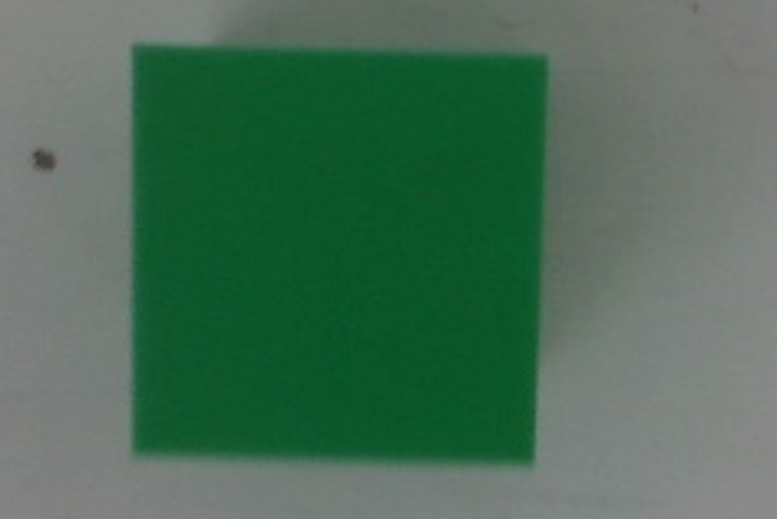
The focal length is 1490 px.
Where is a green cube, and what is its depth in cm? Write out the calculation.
Position in the image: (338, 252)
Edge pixels: (135, 250), (545, 260)
Size in pixels = √((545 - 135)² + (260 - 250)²) = 410 px
Real size ≈ 5.0 cm
Depth = focal length · real size / size in pixels = 1490 · 5.0 / 410 = 18.2 cm
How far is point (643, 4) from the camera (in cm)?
23.0
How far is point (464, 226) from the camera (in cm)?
18.2
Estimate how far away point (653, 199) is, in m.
0.234
